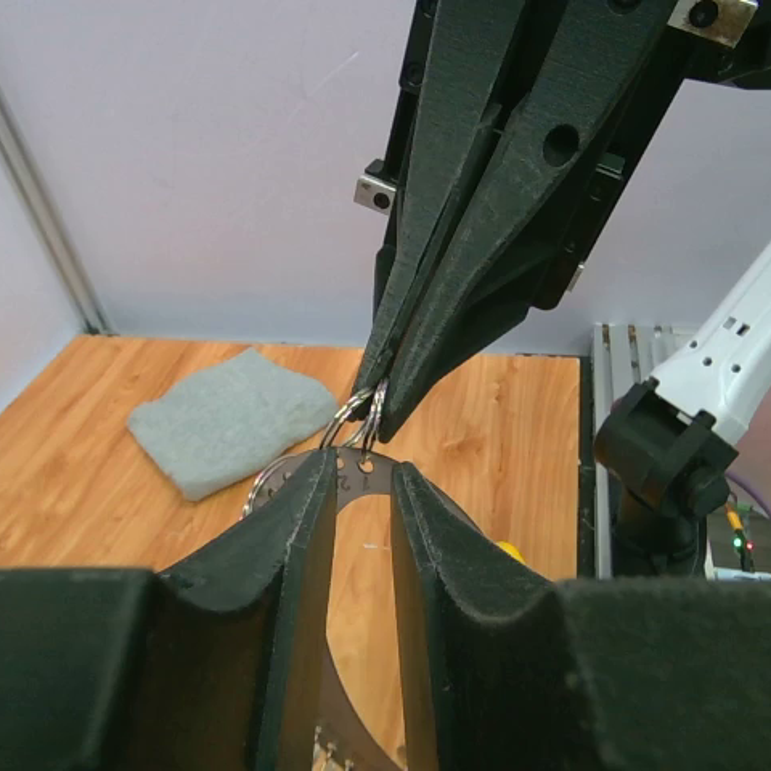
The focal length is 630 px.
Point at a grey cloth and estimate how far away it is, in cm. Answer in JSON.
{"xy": [235, 413], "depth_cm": 70.4}
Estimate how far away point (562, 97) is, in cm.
14.0
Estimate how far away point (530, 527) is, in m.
0.559
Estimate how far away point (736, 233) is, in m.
0.666
